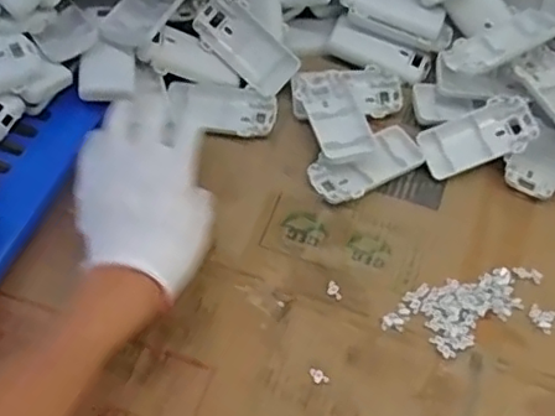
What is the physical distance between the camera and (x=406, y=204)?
0.563 m

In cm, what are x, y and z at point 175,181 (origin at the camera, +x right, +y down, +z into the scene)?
(-7.5, -1.9, 51.1)

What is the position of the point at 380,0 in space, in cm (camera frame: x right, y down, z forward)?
(9.2, -18.2, 62.4)

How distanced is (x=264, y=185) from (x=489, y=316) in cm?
20.7

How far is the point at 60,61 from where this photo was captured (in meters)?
0.565

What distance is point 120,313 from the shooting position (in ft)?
1.464

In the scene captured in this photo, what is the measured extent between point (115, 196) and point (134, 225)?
0.025m

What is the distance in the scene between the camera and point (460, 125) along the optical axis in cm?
57.9

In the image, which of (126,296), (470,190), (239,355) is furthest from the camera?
(470,190)

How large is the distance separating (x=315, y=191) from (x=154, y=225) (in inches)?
5.54

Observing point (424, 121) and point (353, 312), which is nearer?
point (353, 312)

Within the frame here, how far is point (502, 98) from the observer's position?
1.908 ft

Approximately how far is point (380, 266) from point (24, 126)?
0.996 feet

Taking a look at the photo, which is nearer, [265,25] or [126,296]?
[126,296]

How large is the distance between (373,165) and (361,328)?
0.459 feet

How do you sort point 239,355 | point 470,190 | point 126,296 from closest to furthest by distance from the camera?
1. point 126,296
2. point 239,355
3. point 470,190

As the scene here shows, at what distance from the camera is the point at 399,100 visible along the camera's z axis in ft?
2.011

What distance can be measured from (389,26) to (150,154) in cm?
25.4

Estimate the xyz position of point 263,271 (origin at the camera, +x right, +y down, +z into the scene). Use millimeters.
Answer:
(-11, 50, 532)

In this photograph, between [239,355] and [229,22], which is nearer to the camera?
[239,355]

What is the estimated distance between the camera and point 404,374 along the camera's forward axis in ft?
1.610

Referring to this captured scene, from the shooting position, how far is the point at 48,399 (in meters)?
0.409

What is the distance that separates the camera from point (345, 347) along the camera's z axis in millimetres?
501
